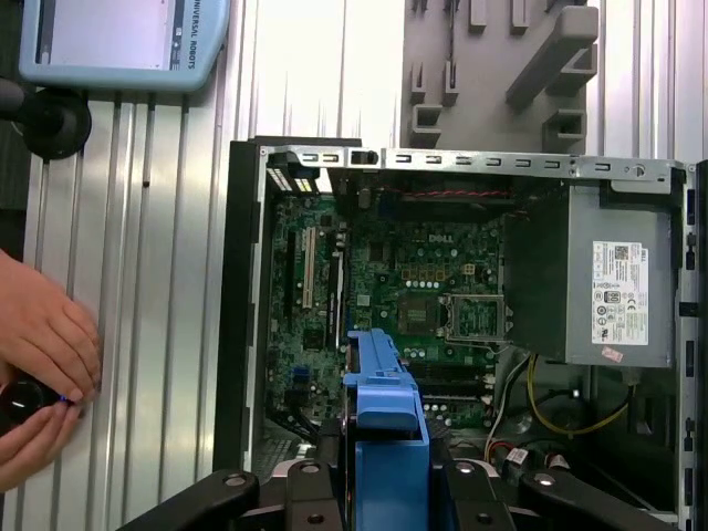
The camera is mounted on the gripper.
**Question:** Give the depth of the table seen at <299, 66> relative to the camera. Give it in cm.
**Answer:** 50.6

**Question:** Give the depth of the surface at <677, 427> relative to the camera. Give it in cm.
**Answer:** 31.8

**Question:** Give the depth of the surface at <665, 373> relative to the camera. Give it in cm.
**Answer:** 33.9

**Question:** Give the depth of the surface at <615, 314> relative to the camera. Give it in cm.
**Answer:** 33.0

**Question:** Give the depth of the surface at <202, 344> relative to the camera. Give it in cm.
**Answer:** 49.4

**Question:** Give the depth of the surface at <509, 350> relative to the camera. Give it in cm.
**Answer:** 48.1

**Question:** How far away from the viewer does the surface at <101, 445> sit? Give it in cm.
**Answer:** 49.0

